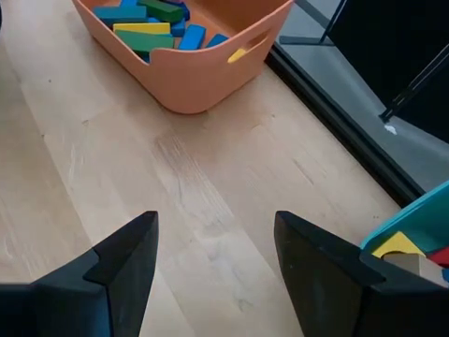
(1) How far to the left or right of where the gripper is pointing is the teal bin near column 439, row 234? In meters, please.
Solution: right 0.223
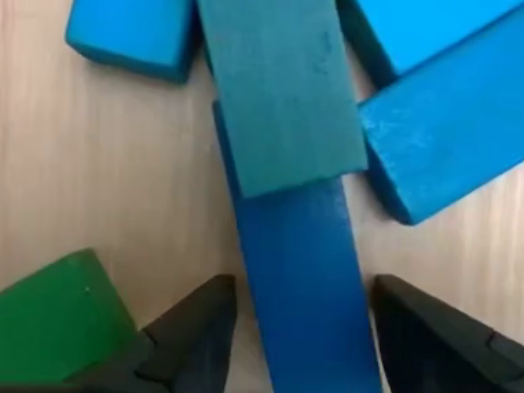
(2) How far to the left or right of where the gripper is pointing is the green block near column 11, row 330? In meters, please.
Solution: left 0.061
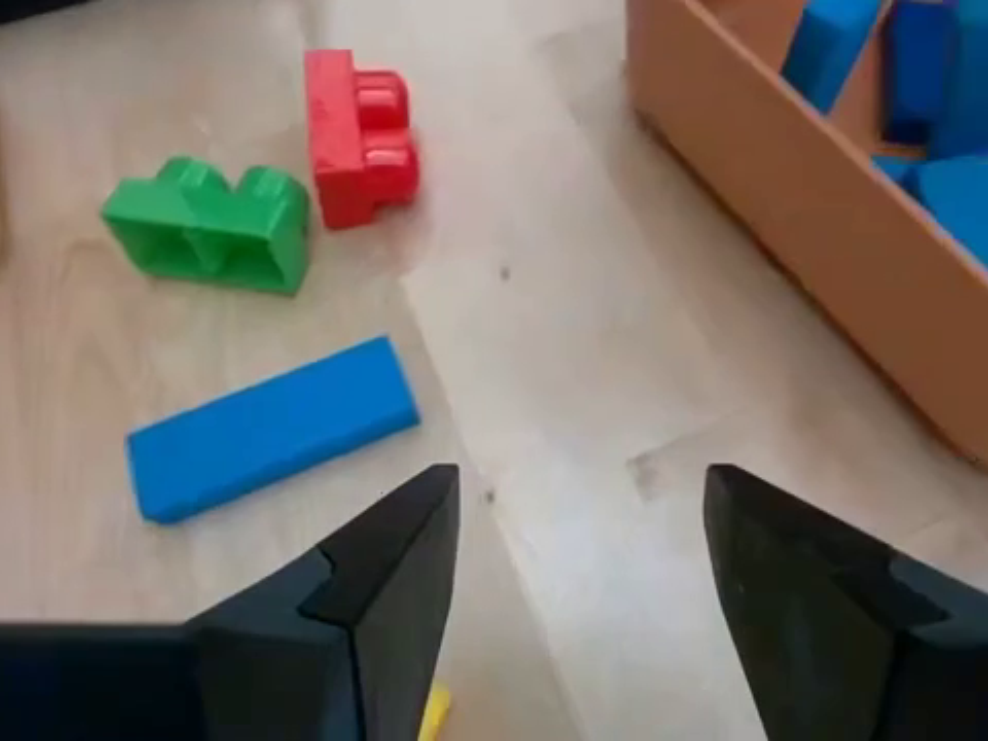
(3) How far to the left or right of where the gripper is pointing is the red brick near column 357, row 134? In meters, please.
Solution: left 0.070
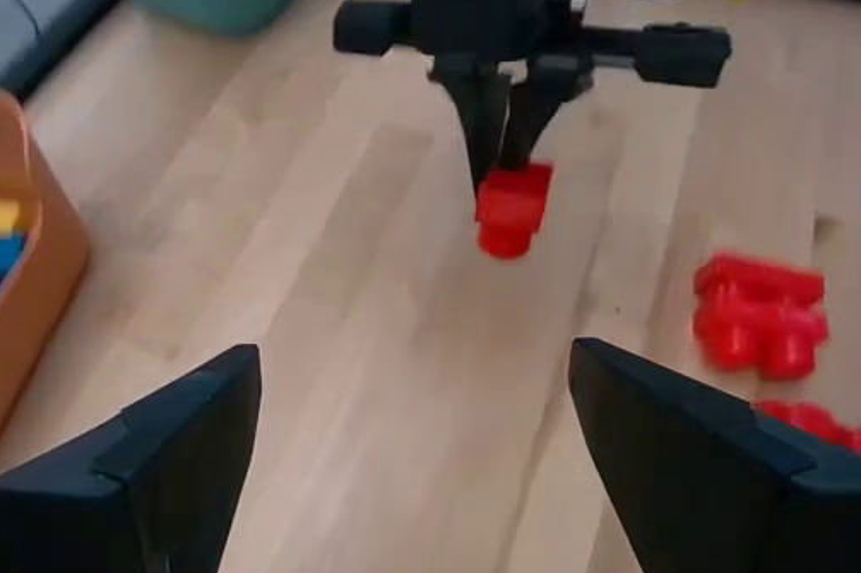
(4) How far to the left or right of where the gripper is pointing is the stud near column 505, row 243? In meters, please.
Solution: right 0.066
